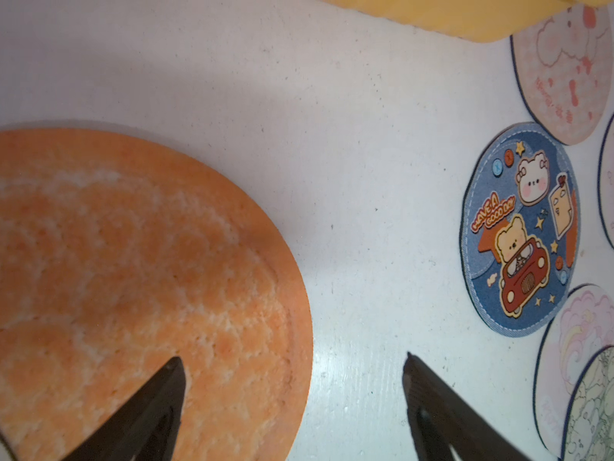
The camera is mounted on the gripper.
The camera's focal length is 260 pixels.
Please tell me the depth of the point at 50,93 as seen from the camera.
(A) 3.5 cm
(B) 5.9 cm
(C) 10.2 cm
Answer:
C
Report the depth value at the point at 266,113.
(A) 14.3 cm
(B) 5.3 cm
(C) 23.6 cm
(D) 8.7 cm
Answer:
A
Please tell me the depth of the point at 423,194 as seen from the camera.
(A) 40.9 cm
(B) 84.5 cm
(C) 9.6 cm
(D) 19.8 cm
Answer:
D
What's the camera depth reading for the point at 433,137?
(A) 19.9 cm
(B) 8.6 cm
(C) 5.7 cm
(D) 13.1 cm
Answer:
A
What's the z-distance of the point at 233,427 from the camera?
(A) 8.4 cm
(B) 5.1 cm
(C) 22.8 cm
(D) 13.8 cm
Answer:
D
